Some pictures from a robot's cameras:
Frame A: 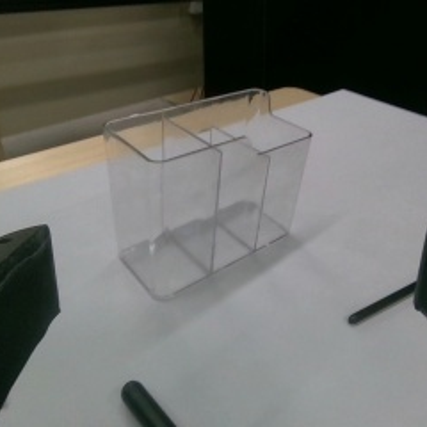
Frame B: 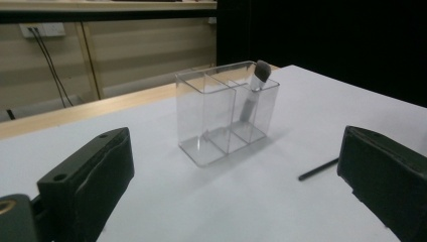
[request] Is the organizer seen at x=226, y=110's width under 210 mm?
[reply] yes
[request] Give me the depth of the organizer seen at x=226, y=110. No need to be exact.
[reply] 246 mm
